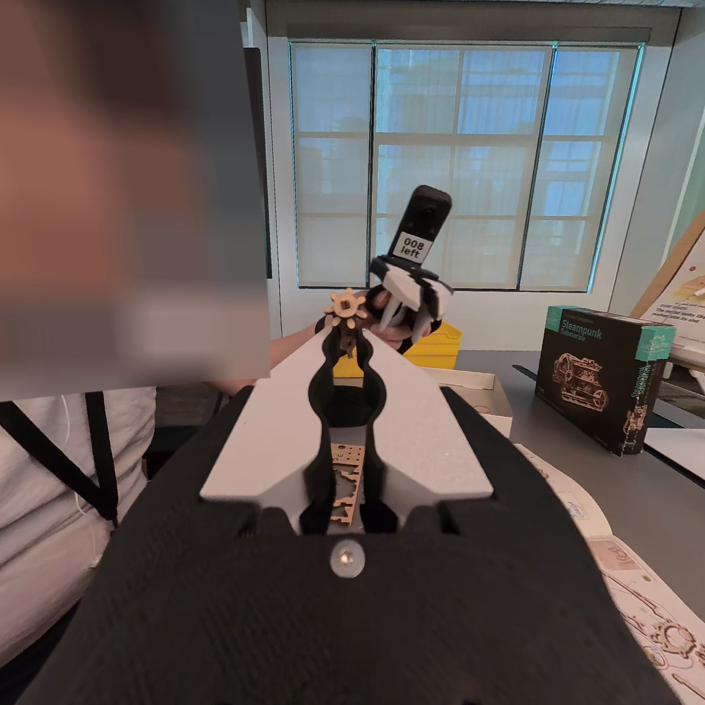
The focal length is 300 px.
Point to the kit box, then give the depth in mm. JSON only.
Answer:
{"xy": [599, 381], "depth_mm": 412}

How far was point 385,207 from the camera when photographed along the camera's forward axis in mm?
2900

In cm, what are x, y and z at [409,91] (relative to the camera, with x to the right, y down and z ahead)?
(50.7, -233.3, 264.5)

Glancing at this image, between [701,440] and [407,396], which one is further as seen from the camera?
[701,440]

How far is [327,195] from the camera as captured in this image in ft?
9.427

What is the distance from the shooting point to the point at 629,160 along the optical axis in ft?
8.867

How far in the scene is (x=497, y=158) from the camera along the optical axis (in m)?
2.780

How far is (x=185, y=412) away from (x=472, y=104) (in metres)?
3.509

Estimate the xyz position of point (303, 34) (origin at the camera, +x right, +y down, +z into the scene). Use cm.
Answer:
(-40.5, -264.7, 246.3)

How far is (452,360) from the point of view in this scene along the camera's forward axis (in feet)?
2.111

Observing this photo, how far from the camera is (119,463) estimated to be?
0.356m

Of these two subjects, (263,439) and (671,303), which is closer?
(263,439)

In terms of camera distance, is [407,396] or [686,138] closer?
[407,396]

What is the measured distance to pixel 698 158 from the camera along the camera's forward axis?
7.966ft

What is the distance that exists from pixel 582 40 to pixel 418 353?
11.989ft

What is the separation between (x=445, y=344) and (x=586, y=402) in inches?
10.24

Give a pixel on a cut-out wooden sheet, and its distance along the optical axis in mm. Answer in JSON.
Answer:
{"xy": [345, 480], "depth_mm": 340}

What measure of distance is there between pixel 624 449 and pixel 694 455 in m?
0.091

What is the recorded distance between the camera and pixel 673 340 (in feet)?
1.229
